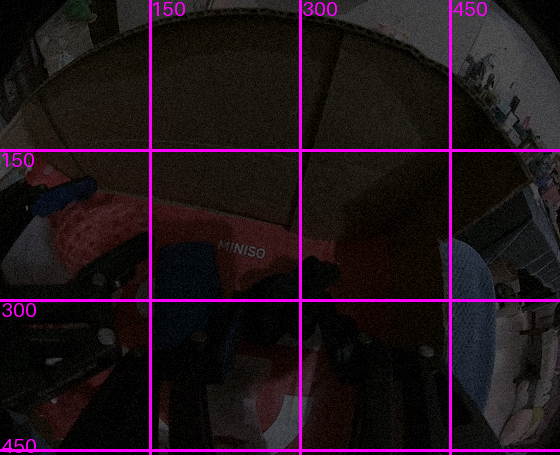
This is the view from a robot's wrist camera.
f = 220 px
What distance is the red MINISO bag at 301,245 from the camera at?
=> 6.3 in
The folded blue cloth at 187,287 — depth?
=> 5.0 in
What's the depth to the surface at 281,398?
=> 4.5 in
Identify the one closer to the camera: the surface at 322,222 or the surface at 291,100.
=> The surface at 291,100
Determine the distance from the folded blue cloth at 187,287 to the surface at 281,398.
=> 3.8 in
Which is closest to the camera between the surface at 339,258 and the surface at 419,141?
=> The surface at 419,141
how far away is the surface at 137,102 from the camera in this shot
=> 2.9 in
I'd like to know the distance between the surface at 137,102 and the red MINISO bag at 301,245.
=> 5.7 in
